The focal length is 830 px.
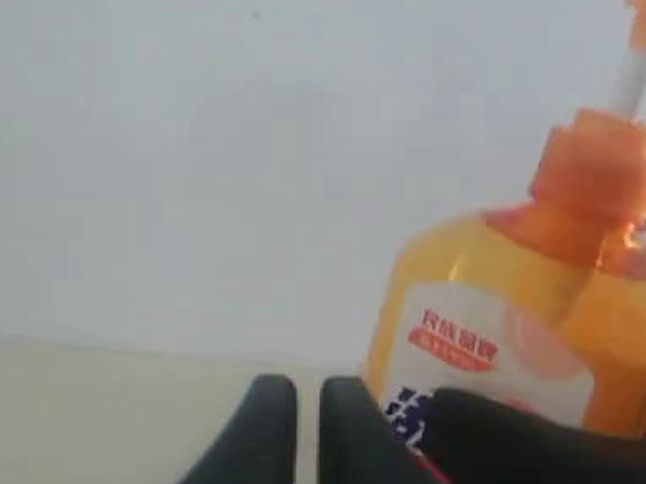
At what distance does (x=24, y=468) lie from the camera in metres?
0.473

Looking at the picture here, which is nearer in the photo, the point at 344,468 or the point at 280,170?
the point at 344,468

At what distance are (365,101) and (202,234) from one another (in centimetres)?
15.6

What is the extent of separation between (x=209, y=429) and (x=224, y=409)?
0.102 feet

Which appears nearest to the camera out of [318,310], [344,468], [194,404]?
[344,468]

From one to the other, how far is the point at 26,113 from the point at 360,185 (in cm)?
24.4

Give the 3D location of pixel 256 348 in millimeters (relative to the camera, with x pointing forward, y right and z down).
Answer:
(665, -53, 86)

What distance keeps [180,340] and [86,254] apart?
0.101 m

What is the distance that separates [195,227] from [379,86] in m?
0.171

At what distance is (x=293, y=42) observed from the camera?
58.2cm

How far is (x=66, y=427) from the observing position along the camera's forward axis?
20.52 inches

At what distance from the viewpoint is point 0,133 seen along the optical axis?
1.832 ft

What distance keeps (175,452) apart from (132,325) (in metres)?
0.140

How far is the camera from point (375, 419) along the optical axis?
100mm

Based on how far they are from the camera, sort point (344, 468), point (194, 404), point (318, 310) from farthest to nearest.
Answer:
point (318, 310) → point (194, 404) → point (344, 468)

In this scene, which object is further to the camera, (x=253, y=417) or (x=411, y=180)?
(x=411, y=180)

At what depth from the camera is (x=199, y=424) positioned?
55.9cm

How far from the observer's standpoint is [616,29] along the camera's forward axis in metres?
0.633

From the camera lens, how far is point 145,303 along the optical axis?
627 millimetres

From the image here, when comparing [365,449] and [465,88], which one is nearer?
[365,449]

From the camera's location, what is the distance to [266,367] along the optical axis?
665 mm

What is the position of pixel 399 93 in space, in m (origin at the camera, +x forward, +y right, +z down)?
(0.613, 0.057, -0.110)

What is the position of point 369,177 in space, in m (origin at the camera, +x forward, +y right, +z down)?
(0.633, 0.035, -0.050)
